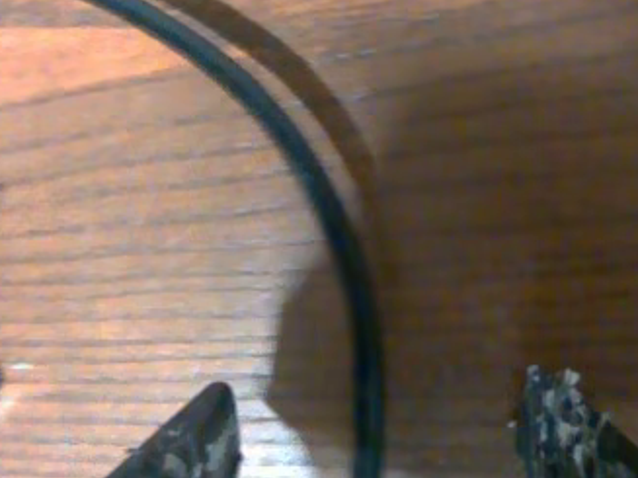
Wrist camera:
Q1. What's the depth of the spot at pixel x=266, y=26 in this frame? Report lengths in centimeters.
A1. 10.6 cm, roughly.

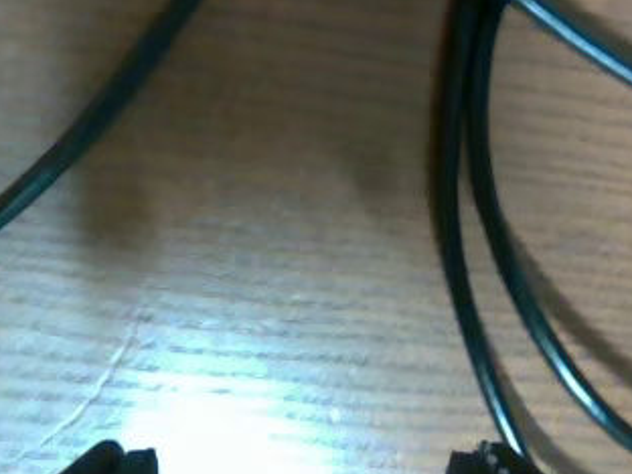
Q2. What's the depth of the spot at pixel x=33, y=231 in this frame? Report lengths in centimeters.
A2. 12.5 cm, roughly.

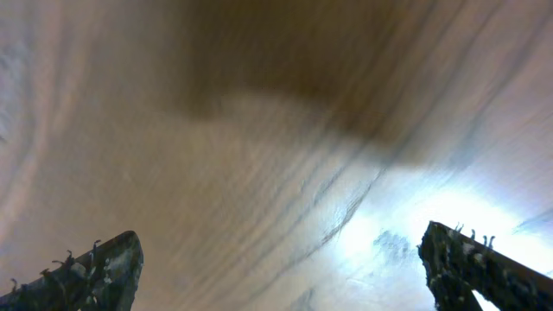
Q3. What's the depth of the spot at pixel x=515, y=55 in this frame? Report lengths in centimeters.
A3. 10.1 cm, roughly.

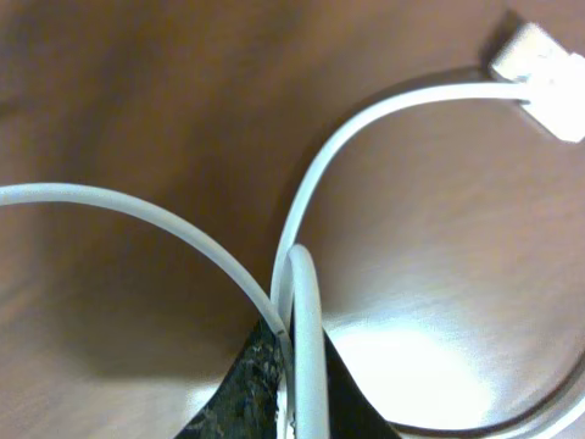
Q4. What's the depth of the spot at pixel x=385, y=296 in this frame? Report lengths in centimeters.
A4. 10.1 cm, roughly.

